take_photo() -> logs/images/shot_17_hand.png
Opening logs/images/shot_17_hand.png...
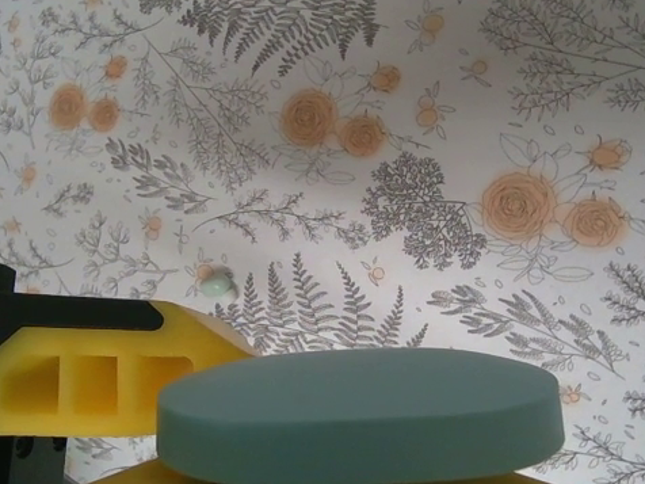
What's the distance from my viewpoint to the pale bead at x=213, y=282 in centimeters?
Around 37.3 cm.
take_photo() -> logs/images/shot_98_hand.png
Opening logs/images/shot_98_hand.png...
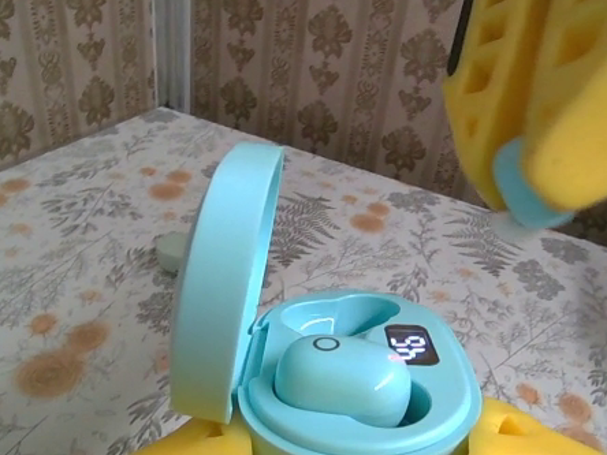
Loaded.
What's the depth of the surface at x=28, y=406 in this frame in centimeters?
Around 37.6 cm.
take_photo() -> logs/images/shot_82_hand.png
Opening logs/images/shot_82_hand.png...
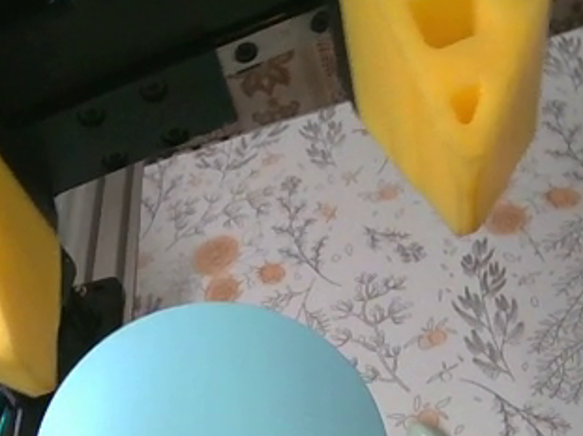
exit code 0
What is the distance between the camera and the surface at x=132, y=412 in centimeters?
Around 7.7 cm.
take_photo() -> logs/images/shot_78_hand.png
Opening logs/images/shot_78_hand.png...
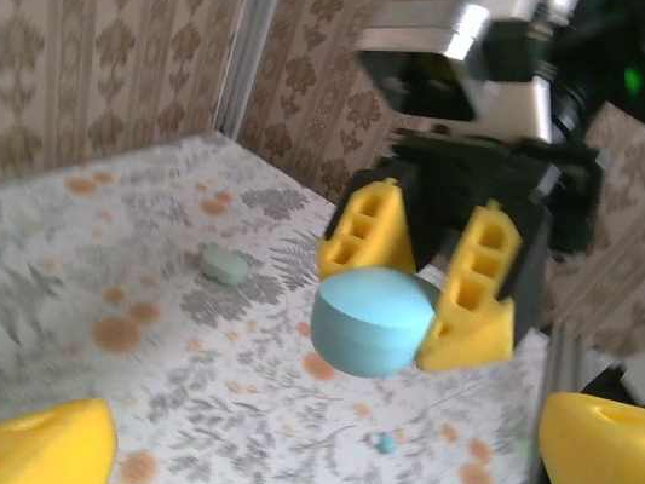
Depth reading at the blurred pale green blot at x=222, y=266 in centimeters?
Around 57.7 cm.
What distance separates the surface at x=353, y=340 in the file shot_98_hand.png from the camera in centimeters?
Around 8.4 cm.
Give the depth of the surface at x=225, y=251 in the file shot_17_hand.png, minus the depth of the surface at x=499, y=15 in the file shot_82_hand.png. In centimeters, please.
25.5 cm.
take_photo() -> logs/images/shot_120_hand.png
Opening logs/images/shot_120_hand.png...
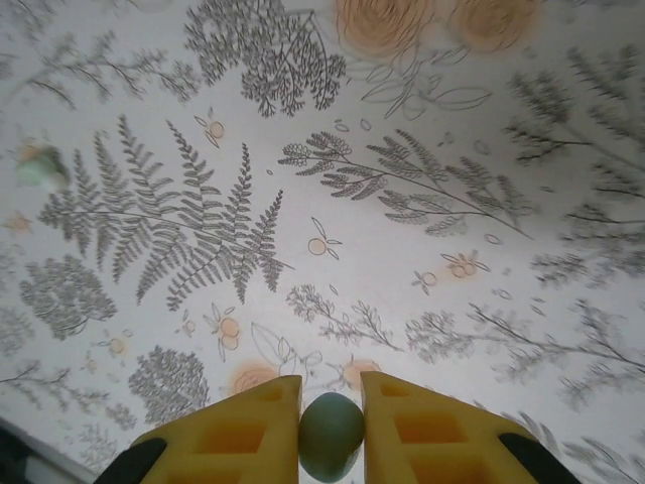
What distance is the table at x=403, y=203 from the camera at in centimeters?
Around 16.8 cm.
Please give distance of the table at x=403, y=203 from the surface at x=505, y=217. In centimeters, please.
Around 4.1 cm.
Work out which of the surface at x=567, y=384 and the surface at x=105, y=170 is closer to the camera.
The surface at x=567, y=384.
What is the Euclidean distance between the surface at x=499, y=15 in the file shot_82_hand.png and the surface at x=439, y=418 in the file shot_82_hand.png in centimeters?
Around 34.0 cm.
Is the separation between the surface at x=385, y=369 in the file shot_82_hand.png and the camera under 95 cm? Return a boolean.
True
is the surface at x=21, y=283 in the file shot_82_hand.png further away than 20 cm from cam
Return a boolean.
False
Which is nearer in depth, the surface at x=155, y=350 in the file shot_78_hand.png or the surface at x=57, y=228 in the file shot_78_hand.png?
The surface at x=155, y=350 in the file shot_78_hand.png.
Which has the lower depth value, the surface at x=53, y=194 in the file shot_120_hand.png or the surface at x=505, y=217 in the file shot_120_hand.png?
The surface at x=505, y=217 in the file shot_120_hand.png.
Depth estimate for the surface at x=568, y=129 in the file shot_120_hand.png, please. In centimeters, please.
Around 14.5 cm.
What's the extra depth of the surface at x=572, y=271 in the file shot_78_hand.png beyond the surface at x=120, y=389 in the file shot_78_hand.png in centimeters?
Around 33.7 cm.
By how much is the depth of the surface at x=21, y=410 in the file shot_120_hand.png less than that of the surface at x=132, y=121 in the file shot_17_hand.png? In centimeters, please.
14.0 cm.
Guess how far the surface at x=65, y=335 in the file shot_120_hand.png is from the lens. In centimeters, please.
Around 24.5 cm.
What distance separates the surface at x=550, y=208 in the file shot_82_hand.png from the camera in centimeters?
Around 51.0 cm.
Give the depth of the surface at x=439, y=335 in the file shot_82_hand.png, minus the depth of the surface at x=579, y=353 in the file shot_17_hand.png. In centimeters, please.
16.3 cm.
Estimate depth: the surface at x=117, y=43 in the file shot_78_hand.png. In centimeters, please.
Around 66.3 cm.
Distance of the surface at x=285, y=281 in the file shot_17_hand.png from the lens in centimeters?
Around 35.8 cm.
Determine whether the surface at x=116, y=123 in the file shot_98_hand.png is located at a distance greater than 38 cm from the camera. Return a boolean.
True
